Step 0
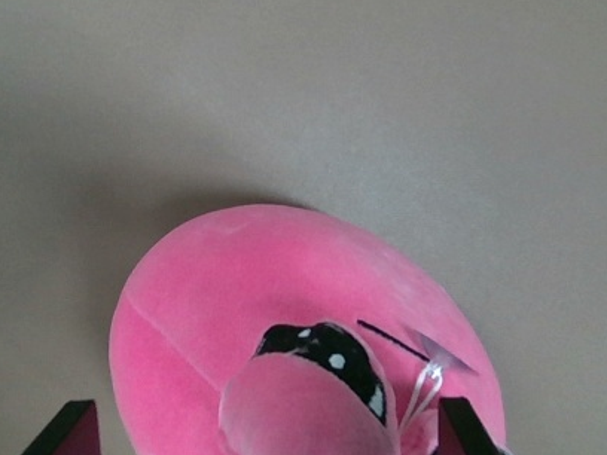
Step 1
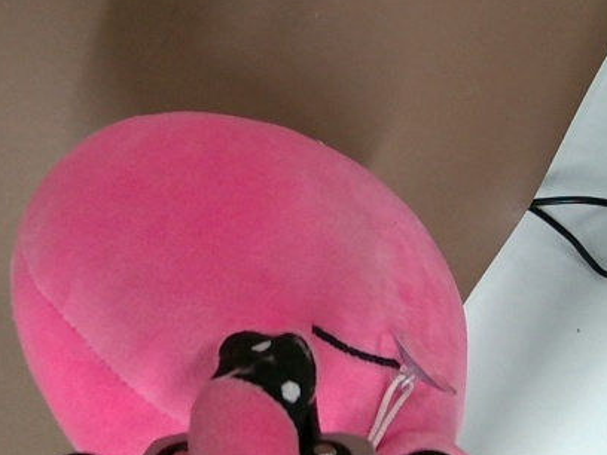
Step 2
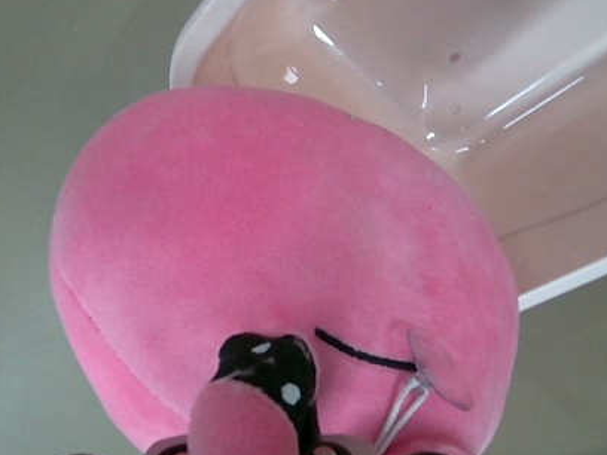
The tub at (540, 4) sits 34.5cm from the camera.
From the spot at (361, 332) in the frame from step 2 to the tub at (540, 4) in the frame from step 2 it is 28.4cm.
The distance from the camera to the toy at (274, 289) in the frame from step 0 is 20.4cm.
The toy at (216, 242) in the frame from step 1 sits 16.7cm from the camera.
